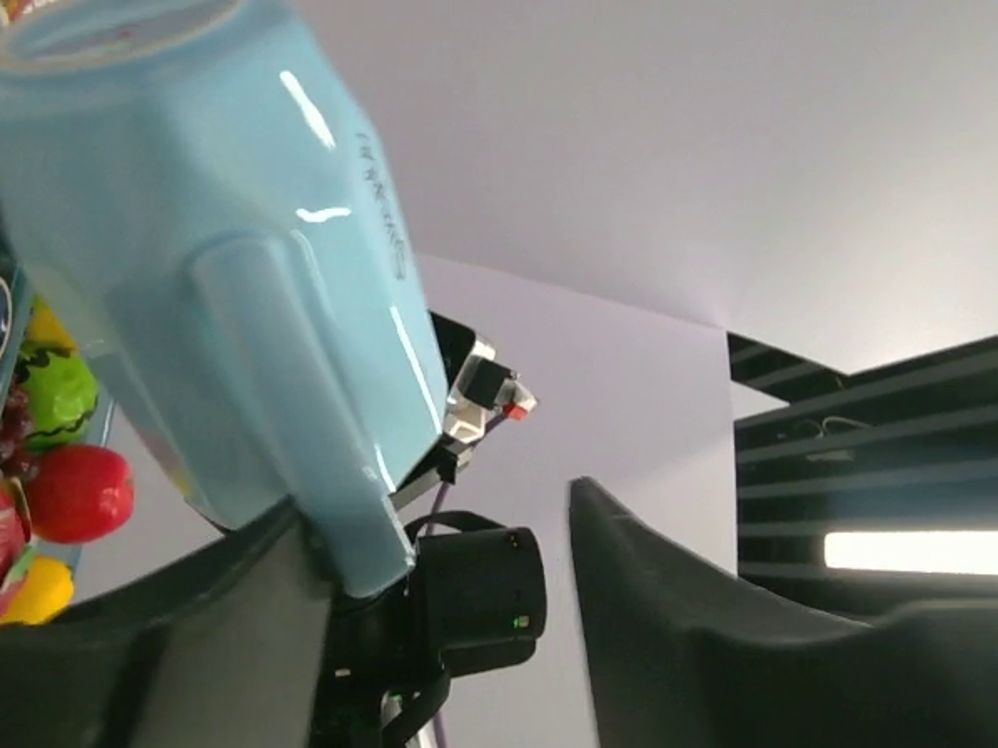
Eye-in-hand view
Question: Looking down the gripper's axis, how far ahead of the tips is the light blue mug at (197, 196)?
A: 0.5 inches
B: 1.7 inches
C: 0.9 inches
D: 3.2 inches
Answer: C

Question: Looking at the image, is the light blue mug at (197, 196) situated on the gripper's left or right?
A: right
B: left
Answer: B

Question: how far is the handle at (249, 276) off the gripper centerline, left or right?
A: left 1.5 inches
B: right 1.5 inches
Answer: A

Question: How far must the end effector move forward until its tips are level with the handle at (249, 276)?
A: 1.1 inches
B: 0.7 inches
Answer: B

